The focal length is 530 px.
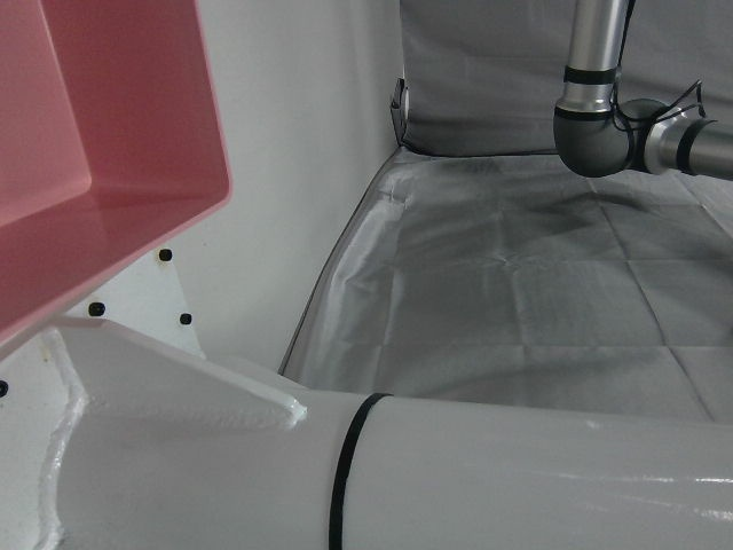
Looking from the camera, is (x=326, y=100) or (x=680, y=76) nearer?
(x=326, y=100)

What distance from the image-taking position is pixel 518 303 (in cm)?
76.5

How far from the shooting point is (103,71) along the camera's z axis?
1.066 feet

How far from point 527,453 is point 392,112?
3.393ft

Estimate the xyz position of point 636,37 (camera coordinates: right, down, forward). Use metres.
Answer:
(0.591, -0.522, 1.164)

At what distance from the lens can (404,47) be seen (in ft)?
4.249

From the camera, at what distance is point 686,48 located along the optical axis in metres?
1.154

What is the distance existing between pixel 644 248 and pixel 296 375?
1.981ft

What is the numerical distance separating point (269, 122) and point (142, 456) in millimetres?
419

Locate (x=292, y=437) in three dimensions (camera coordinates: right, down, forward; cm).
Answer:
(-4.3, 9.2, 29.8)

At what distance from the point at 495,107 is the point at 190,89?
1105 millimetres

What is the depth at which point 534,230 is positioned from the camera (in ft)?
3.084

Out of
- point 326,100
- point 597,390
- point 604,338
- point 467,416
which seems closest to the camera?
point 467,416

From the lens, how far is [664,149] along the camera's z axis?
86.6cm

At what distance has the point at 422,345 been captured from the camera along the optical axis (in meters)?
0.702

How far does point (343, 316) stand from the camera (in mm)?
756

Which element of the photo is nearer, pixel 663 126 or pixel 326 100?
pixel 326 100

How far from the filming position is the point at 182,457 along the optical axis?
30.5cm

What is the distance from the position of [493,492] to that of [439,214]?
2.543 feet

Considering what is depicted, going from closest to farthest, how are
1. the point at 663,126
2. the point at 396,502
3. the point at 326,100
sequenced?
the point at 396,502
the point at 326,100
the point at 663,126

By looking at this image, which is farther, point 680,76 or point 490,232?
point 680,76

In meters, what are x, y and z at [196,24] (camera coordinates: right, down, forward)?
(-0.098, -0.142, 0.302)

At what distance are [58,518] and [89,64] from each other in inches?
10.77
